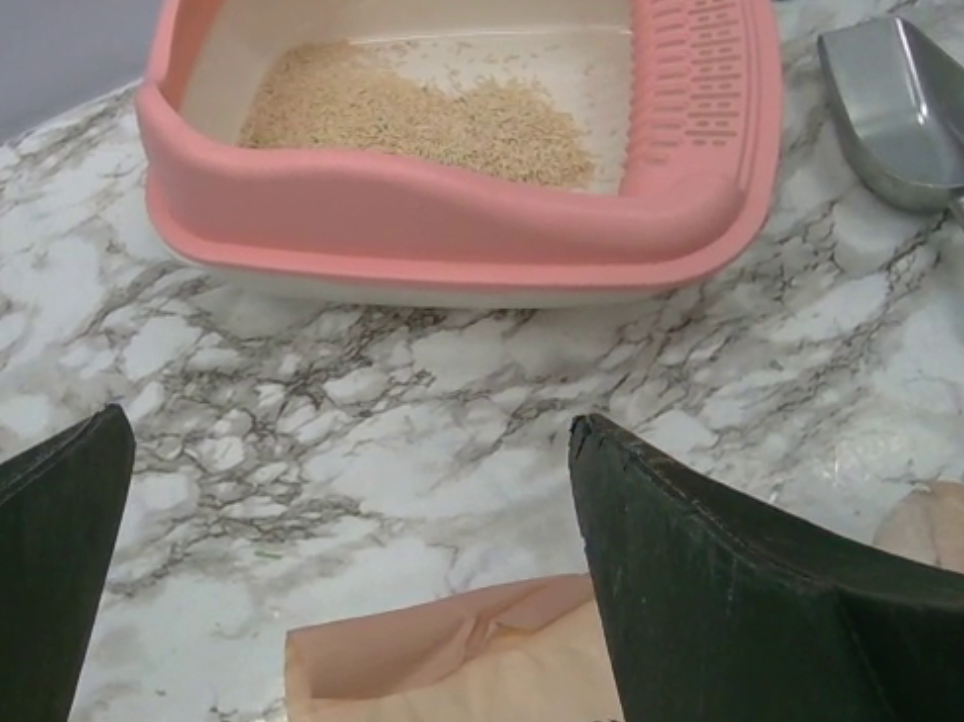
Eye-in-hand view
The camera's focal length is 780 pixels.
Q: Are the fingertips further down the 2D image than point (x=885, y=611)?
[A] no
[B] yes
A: A
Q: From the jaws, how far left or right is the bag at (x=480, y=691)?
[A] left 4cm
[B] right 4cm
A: B
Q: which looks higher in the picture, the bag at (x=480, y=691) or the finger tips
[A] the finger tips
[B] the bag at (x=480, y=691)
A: A
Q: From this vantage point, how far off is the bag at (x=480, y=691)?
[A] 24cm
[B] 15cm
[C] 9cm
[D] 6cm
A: A
